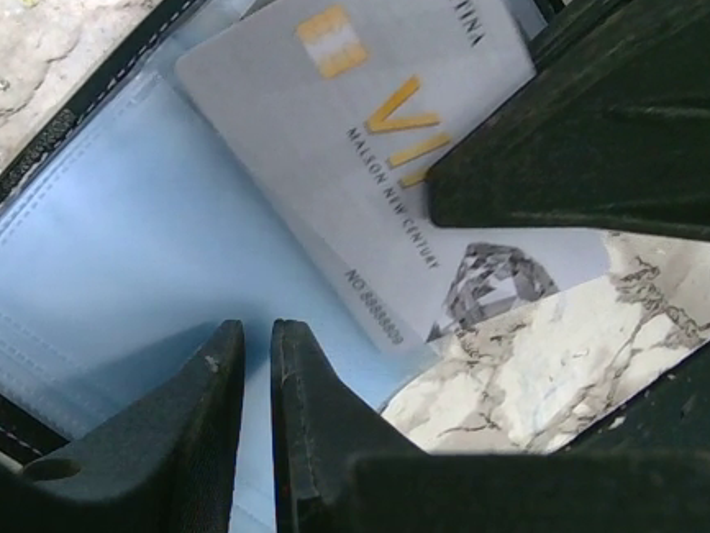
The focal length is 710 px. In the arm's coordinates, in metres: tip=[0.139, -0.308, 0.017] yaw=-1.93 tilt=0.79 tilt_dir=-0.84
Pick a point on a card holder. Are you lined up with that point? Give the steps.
Card holder: pixel (123, 245)
Where the gripper would land if it went straight down: (239, 322)
Error right in the picture ≈ -0.026 m
Error up in the picture ≈ 0.020 m
Picture right, in the arm's axes = (cos(yaw), sin(yaw)) = (cos(-1.93), sin(-1.93)) = (-0.352, -0.936)
Picture up, in the arm's axes = (-sin(yaw), cos(yaw)) = (0.936, -0.352)
Move = error right × picture right + error up × picture up = -0.026 × (-0.352, -0.936) + 0.020 × (0.936, -0.352) = (0.028, 0.017) m
New position = tip + move = (0.139, -0.308) + (0.028, 0.017) = (0.167, -0.291) m
Distance to move = √(0.028² + 0.017²) = 0.033 m
Lined up (within 0.02 m)? 0.033 ≥ 0.02, so no
